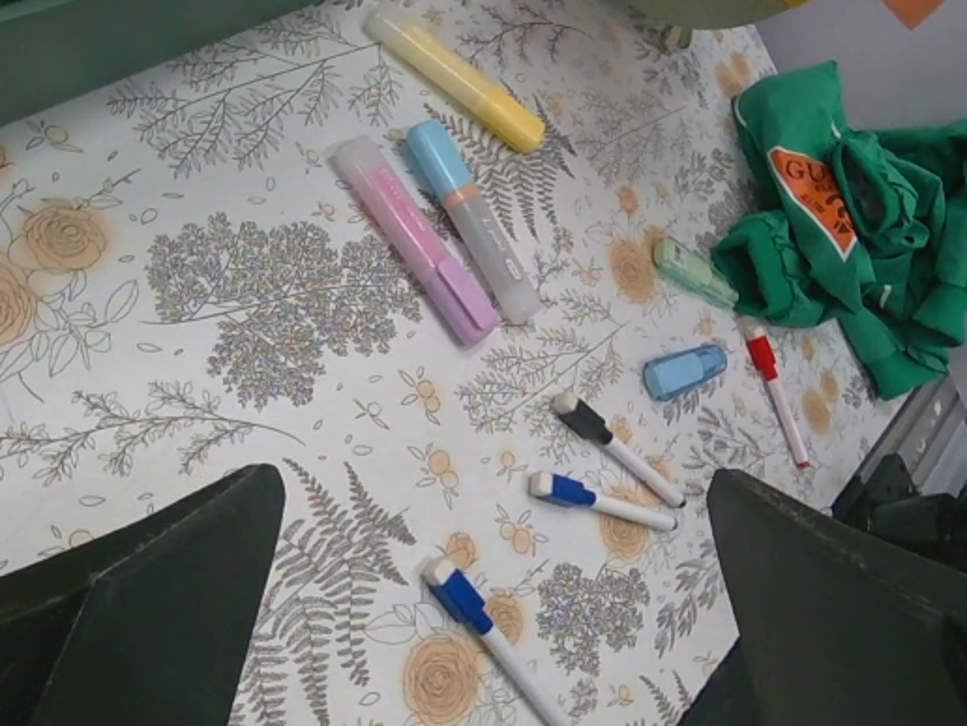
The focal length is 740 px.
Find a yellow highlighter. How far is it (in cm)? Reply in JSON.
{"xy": [400, 30], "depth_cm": 40.0}
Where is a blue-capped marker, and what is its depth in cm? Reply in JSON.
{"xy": [446, 582], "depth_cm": 33.0}
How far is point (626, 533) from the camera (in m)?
0.42
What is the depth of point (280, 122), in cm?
35.2
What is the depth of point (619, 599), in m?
0.41
